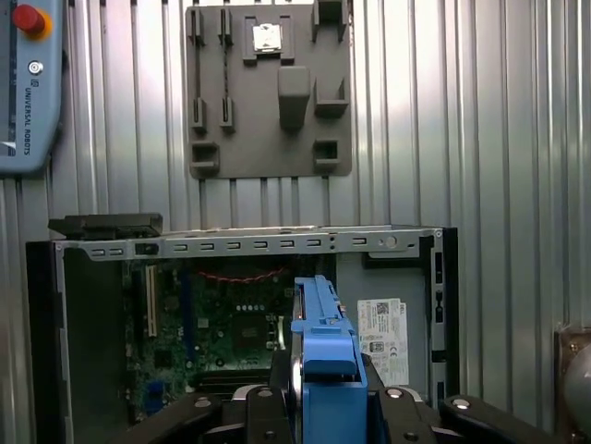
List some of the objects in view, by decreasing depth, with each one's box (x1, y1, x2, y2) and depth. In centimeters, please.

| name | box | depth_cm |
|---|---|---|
| green motherboard | [124, 255, 331, 424] | 45.5 |
| black plastic part | [280, 15, 296, 65] | 45.0 |
| silver metal chip | [253, 23, 282, 53] | 44.8 |
| black plastic part | [313, 140, 340, 173] | 44.7 |
| black plastic part | [220, 96, 235, 133] | 44.2 |
| black plastic part | [314, 78, 349, 119] | 44.2 |
| black plastic part | [190, 141, 220, 176] | 44.1 |
| black plastic part | [187, 9, 205, 46] | 43.9 |
| black plastic part | [191, 97, 207, 134] | 43.9 |
| black plastic part | [217, 8, 233, 45] | 43.6 |
| black plastic part | [277, 67, 311, 131] | 32.6 |
| black plastic part | [48, 213, 163, 240] | 31.6 |
| black plastic part | [26, 241, 66, 444] | 30.0 |
| black plastic part | [440, 395, 562, 444] | 9.7 |
| black plastic part | [379, 388, 437, 444] | 9.5 |
| black plastic part | [110, 393, 222, 444] | 9.5 |
| black plastic part | [246, 387, 294, 444] | 9.4 |

